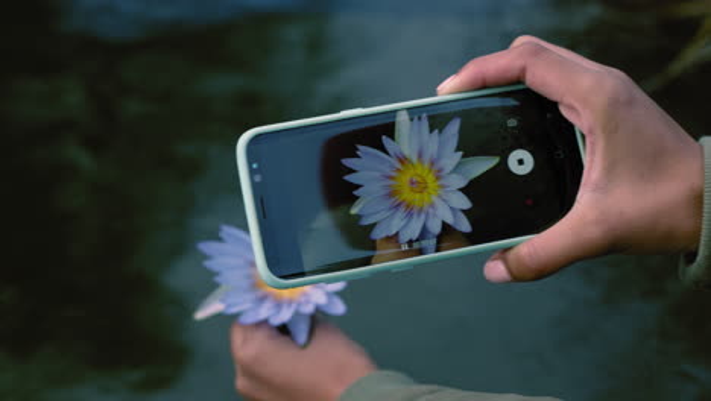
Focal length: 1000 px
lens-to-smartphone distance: 44.5 centimeters
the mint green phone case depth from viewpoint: 44.0 centimeters
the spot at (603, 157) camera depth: 42.1 centimeters
